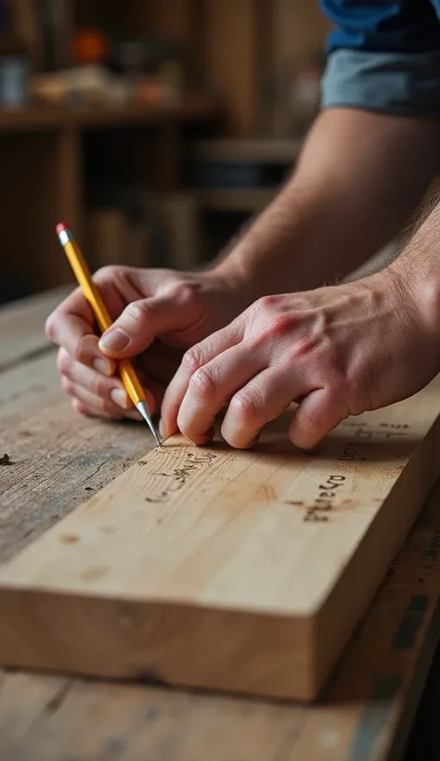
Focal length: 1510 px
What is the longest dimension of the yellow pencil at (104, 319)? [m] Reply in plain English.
In the real world, the longest dimension of the yellow pencil at (104, 319) is about 0.165 m.
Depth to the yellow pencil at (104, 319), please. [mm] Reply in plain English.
The estimated depth of the yellow pencil at (104, 319) from the camera is 1024 mm.
